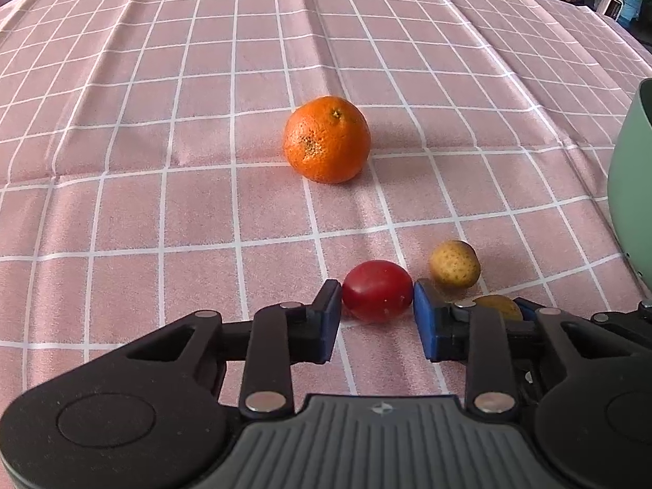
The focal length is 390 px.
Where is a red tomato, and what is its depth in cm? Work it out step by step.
Pixel: (377, 289)
Endpoints: (377, 260), (377, 322)
Span in the image = 322 − 260 = 62 px
True span ≈ 2.5 cm
Depth = focal length × true span / span in the image = 390 × 2.5 / 62 = 15.7 cm
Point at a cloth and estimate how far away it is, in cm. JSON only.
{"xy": [131, 189], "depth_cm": 17.8}
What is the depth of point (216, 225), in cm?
17.9
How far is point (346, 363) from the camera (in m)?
0.154
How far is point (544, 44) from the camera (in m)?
0.406
